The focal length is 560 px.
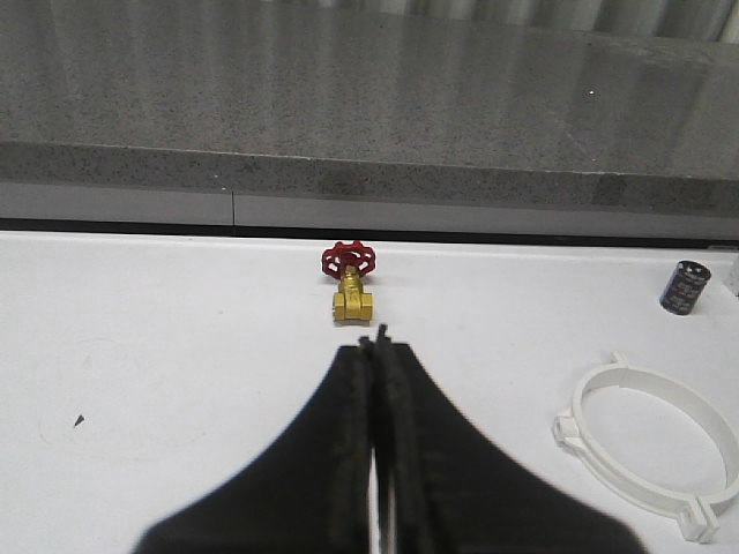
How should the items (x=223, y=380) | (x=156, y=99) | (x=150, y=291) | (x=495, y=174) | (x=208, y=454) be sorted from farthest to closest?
(x=156, y=99) > (x=495, y=174) > (x=150, y=291) > (x=223, y=380) > (x=208, y=454)

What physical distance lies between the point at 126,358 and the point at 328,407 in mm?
400

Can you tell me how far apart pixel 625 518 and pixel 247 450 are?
25.4cm

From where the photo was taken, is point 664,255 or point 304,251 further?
point 664,255

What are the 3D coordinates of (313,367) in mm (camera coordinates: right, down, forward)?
(-46, 94, 457)

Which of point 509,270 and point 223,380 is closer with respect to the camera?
point 223,380

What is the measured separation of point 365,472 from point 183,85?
2.183 feet

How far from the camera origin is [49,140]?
518mm

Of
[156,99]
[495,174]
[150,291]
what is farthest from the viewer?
[156,99]

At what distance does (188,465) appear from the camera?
0.375 meters

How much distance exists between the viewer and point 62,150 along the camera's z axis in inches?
20.42

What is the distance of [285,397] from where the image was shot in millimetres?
428

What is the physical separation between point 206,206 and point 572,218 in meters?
0.392

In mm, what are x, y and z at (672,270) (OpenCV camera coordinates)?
(331, 21, 625)

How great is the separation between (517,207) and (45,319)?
1.508 feet

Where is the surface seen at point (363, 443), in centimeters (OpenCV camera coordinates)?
(-0.1, 2.8, 8.2)

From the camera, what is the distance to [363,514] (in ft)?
0.216

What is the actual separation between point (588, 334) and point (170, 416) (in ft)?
1.199

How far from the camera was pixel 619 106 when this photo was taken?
774mm

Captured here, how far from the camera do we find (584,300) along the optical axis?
0.565 m

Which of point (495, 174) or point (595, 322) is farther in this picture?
point (495, 174)

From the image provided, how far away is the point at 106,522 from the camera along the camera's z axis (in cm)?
33.9

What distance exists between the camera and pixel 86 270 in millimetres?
527
